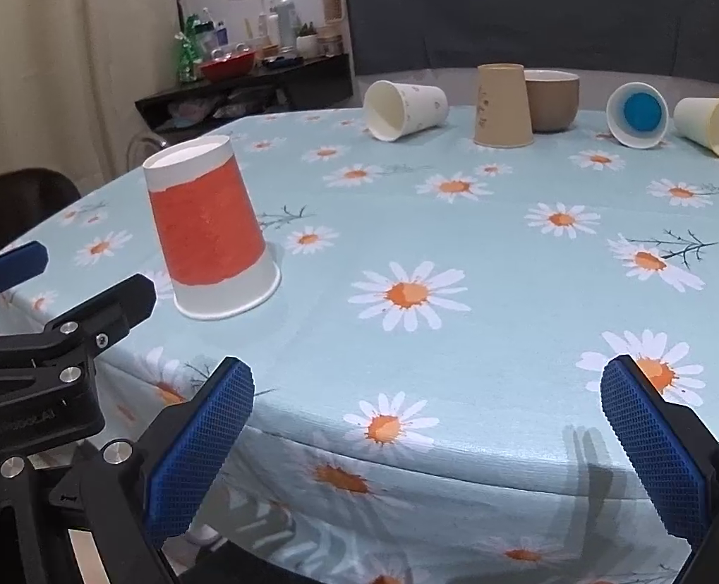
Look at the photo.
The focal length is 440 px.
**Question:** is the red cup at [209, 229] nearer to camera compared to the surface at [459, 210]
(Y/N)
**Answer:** Y

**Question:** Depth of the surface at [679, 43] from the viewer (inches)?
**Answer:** 28.9

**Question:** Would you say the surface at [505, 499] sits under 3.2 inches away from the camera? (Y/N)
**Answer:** N

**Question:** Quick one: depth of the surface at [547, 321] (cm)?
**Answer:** 19.7

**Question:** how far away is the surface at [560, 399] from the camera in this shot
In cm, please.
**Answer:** 15.7

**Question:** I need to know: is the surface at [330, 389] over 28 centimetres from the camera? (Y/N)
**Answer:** N

